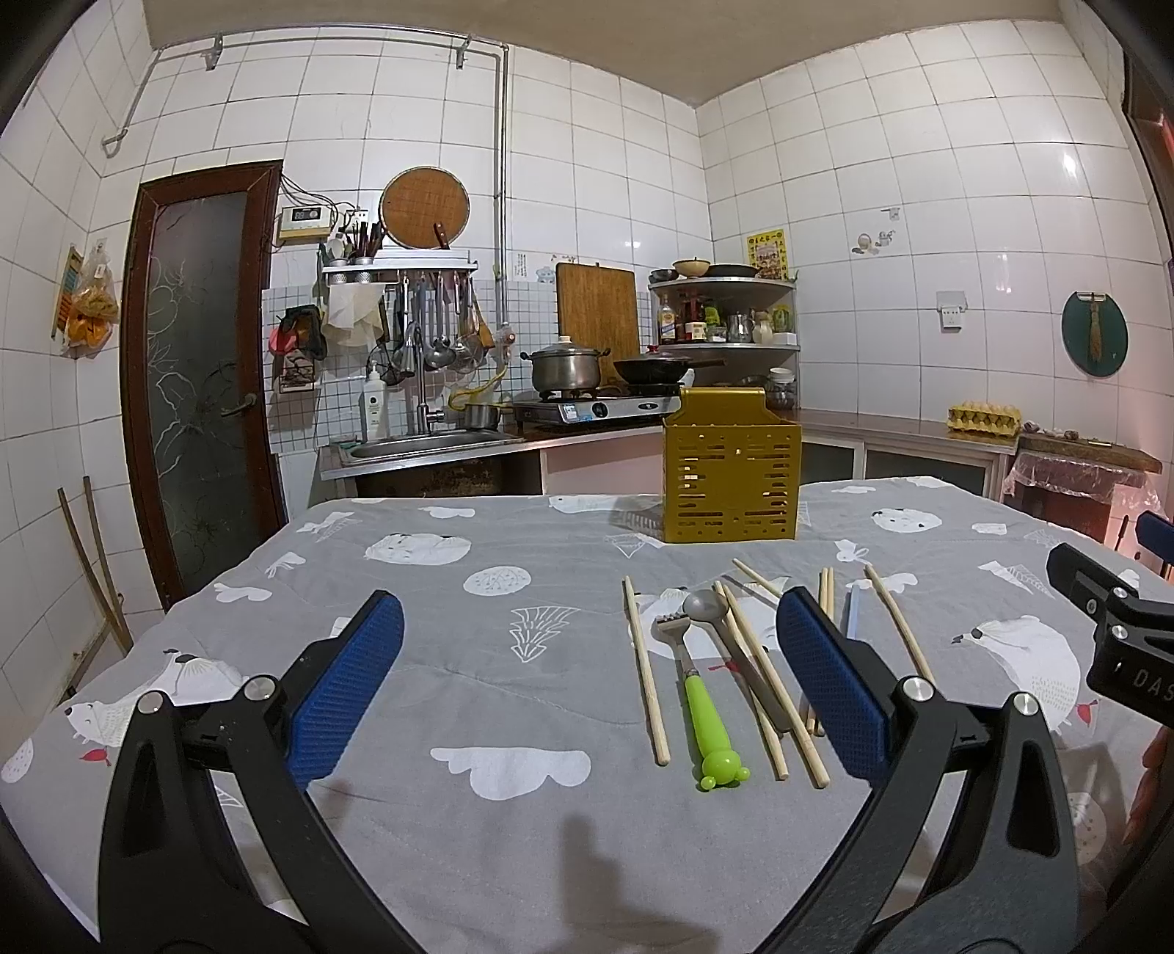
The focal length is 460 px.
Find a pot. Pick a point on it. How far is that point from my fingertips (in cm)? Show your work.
Where the fingertips would meet: pixel (586, 586), depth ≈ 13.1 cm
Pot: pixel (566, 368), depth ≈ 152.1 cm
Forward = object depth - fingertip depth = 152.1 - 13.1 = 139.0 cm
Right of the fingertips ≈ -7.1 cm
Down from the fingertips ≈ -37.4 cm
Total distance = √(forward² + right² + down²) = √(139.0² + (-7.1)² + (-37.4)²) = 144.1 cm
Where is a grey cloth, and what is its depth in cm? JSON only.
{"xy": [441, 734], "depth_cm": 20.6}
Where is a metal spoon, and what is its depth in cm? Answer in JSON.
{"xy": [706, 607], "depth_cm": 32.8}
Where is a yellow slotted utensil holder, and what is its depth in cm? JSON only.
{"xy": [731, 475], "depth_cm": 46.6}
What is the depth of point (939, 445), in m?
1.08
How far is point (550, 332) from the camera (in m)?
1.88
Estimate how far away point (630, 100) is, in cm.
192.2
